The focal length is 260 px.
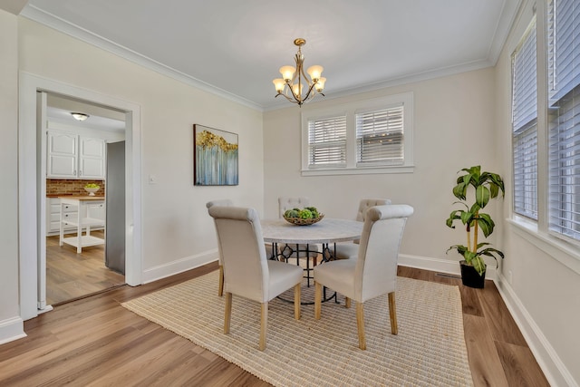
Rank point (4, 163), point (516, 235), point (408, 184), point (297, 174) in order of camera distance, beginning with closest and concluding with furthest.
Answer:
1. point (4, 163)
2. point (516, 235)
3. point (408, 184)
4. point (297, 174)

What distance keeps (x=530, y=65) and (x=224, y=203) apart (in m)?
2.92

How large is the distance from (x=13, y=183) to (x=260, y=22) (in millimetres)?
2320

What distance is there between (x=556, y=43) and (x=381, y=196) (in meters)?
2.43

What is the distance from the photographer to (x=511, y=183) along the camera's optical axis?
246 centimetres

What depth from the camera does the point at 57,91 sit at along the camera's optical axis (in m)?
2.30

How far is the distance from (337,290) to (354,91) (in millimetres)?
3065

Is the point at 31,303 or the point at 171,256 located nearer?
the point at 31,303

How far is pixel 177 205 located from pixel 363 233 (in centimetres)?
257

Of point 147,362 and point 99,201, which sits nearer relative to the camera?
point 147,362

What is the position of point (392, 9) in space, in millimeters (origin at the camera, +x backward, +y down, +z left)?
(-2166, -1520, -850)

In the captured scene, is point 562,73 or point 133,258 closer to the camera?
point 562,73

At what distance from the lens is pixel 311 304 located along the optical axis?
243 centimetres

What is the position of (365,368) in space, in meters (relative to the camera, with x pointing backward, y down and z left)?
(-1.57, 1.04, -0.45)

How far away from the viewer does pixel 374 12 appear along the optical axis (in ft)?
7.20

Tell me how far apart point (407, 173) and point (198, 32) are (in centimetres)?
295

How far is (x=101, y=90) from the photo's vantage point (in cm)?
262

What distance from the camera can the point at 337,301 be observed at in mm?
2496

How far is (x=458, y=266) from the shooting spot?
3.23m

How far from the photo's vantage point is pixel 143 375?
5.06 ft

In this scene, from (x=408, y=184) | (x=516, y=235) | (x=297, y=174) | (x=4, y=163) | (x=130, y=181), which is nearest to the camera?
(x=4, y=163)

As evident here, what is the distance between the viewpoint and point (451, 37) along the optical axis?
8.50 feet

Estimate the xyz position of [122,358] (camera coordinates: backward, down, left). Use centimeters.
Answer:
(-170, 107, 108)
